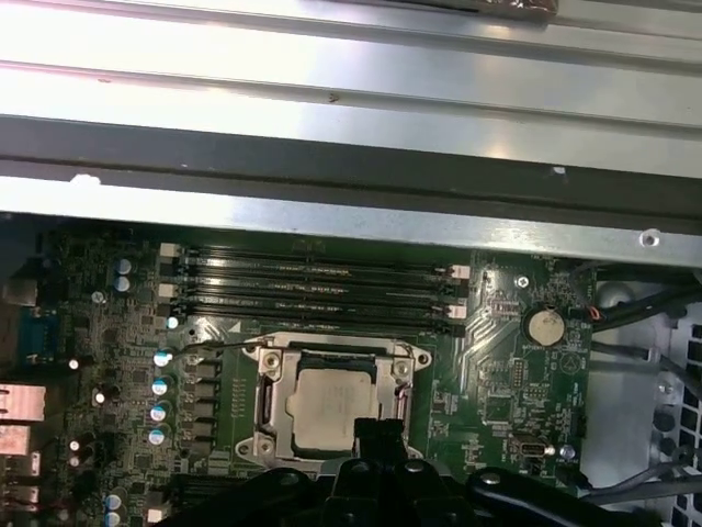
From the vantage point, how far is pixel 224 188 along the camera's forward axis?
0.086m

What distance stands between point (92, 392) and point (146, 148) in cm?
19.6

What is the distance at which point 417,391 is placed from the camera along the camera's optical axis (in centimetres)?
24.1

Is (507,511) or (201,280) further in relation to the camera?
(201,280)

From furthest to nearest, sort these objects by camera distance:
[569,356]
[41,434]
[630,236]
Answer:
[569,356] > [41,434] > [630,236]

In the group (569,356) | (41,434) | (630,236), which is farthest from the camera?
(569,356)

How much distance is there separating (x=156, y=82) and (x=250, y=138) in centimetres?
21.3

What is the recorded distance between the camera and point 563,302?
9.62 inches

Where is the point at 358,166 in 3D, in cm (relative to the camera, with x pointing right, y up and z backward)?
(0.2, 2.0, -8.6)

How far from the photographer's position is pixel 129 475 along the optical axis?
0.234 metres

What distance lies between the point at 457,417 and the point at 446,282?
3.04 inches

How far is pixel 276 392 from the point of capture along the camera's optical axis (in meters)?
0.230

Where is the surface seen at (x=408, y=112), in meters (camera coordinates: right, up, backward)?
(0.037, 0.095, -0.264)

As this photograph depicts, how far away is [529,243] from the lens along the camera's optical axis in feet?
0.294

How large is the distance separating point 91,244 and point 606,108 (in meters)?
0.309

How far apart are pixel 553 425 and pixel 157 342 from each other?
8.86 inches

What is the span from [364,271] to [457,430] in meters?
0.103

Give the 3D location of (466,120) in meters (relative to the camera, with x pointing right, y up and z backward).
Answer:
(0.072, 0.090, -0.265)

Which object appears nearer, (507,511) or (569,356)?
(507,511)

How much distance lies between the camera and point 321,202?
87 millimetres

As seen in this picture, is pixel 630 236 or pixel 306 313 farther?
pixel 306 313

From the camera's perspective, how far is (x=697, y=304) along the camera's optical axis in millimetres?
251

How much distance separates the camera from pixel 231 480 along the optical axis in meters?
0.237
